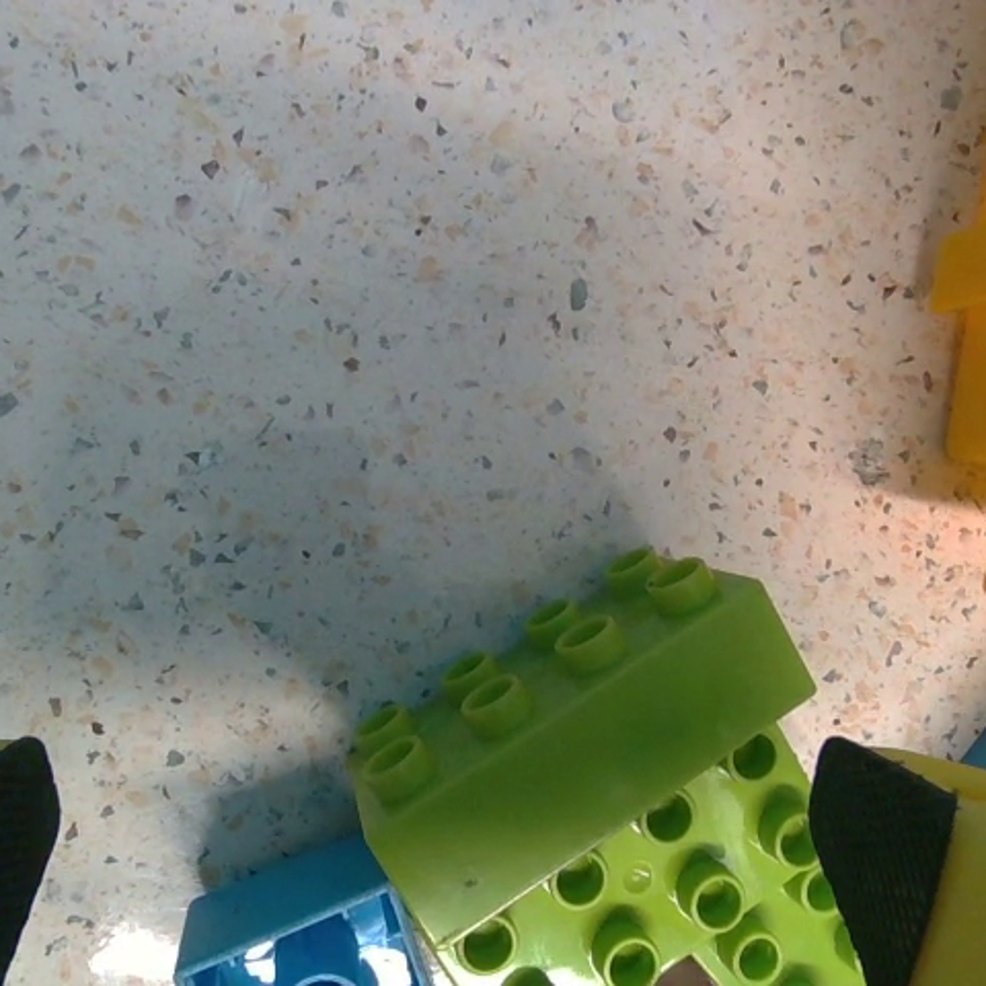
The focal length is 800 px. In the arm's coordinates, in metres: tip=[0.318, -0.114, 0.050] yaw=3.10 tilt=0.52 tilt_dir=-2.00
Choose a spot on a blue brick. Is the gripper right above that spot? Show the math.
Blue brick: at (290, 927)
Spot straight below the gripper: (411, 748)
Offset right in the picture ~ -0.016 m
Offset up in the picture ~ -0.024 m
Picture right, in the arm's axes = (cos(yaw), sin(yaw)) = (cos(3.10), sin(3.10)) = (-0.999, 0.042)
Picture up, in the arm's axes = (-sin(yaw), cos(yaw)) = (-0.042, -0.999)
Move = offset right * picture right + offset up * picture up = -0.016 * (-0.999, 0.042) + (-0.024) * (-0.042, -0.999) = (0.017, 0.023) m
Goal = tip + move = (0.318, -0.114) + (0.017, 0.023) = (0.335, -0.091) m
Length of the move = sqrt(0.017**2 + 0.023**2) = 0.029 m
Lined up (within 0.02 m)? 0.029 >= 0.02, so no
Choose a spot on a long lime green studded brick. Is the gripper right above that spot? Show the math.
Long lime green studded brick: at (590, 709)
Spot straight below the gripper: (411, 748)
Offset right in the picture ~ 0.023 m
Offset up in the picture ~ 0.006 m
Picture right, in the arm's axes = (cos(yaw), sin(yaw)) = (cos(3.10), sin(3.10)) = (-0.999, 0.042)
Picture up, in the arm's axes = (-sin(yaw), cos(yaw)) = (-0.042, -0.999)
Move = offset right * picture right + offset up * picture up = 0.023 * (-0.999, 0.042) + 0.006 * (-0.042, -0.999) = (-0.023, -0.005) m
Goal = tip + move = (0.318, -0.114) + (-0.023, -0.005) = (0.295, -0.119) m
Length of the move = sqrt((-0.023)**2 + (-0.005)**2) = 0.024 m
Lined up (within 0.02 m)? 0.024 >= 0.02, so no
